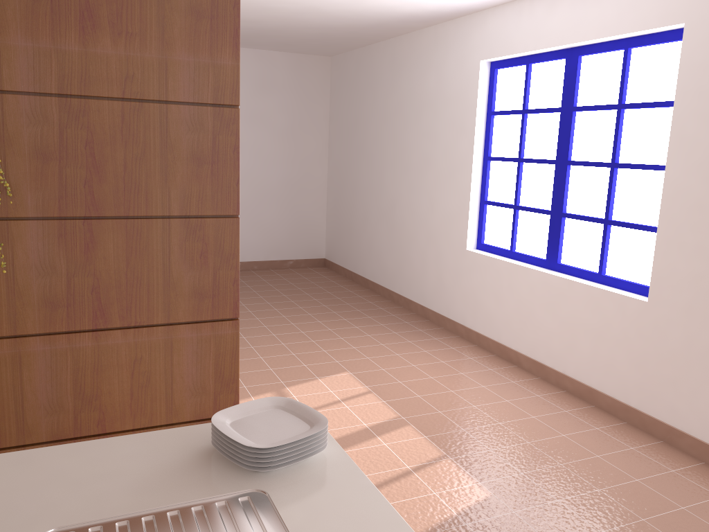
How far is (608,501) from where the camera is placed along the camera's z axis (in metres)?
2.68

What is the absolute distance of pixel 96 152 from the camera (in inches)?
81.5

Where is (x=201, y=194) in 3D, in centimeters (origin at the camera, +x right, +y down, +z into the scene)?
(-56, -26, 224)

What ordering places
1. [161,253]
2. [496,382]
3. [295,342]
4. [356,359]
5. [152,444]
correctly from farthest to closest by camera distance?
[295,342], [356,359], [496,382], [161,253], [152,444]

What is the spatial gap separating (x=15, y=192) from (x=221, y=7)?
93cm

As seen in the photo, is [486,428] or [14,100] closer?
[14,100]

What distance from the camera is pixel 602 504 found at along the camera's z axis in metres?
2.65

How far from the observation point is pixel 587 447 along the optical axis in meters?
3.16

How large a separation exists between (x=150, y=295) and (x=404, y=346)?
2739mm

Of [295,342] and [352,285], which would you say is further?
[352,285]

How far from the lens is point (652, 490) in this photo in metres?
2.78

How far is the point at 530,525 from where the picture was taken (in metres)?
2.48

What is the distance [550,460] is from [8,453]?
8.10 feet

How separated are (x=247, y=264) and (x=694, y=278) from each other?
512 centimetres

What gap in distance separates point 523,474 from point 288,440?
1945mm

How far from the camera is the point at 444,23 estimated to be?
16.4 ft

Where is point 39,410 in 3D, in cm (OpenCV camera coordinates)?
(-110, 51, 215)

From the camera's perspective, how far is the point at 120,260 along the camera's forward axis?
7.10 ft

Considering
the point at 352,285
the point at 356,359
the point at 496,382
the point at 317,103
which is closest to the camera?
the point at 496,382

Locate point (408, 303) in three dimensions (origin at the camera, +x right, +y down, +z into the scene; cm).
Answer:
(50, 35, 574)

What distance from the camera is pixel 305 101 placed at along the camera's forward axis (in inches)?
282

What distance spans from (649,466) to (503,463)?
2.38ft

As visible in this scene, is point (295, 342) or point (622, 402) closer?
point (622, 402)
